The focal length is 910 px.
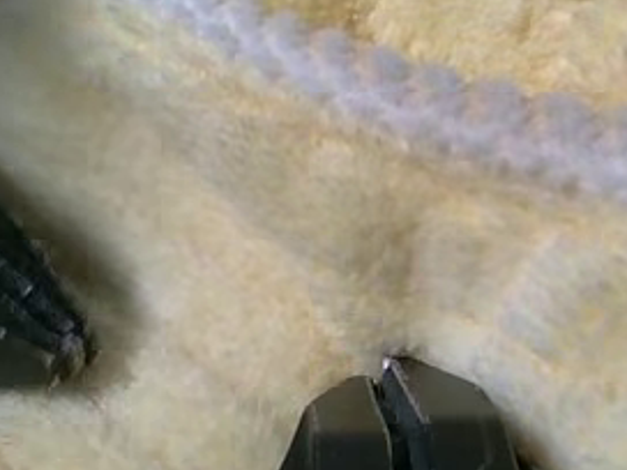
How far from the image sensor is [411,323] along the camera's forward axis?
3.71 inches

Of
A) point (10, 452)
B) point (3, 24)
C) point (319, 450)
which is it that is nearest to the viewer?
point (319, 450)

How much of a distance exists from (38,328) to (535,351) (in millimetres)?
55

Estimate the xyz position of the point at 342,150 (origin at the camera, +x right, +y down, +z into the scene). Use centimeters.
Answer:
(0.3, -0.9, 10.2)

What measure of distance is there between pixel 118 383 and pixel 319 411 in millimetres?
33

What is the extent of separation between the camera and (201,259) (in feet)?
0.357

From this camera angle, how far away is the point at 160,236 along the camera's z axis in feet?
0.370

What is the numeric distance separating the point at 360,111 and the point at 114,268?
37mm

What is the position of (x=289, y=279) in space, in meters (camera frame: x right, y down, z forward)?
(-0.003, 0.005, 0.103)

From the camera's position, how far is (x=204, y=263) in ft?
0.357

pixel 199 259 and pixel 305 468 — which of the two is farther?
pixel 199 259

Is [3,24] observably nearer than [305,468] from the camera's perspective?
No

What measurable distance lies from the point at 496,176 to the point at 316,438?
3.3cm

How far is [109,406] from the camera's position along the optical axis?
103 mm

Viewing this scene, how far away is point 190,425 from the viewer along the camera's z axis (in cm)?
9.8

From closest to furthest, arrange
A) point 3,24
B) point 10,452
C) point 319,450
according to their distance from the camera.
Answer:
1. point 319,450
2. point 10,452
3. point 3,24

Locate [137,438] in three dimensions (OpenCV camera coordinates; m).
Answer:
(-0.020, 0.023, 0.099)

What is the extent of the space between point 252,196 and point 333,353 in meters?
0.022

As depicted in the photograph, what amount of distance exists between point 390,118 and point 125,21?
0.149ft

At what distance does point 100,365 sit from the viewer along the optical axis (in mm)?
107

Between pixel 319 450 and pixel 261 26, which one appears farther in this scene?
pixel 261 26

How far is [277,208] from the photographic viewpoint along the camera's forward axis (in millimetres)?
106

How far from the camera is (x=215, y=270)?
10.8 cm
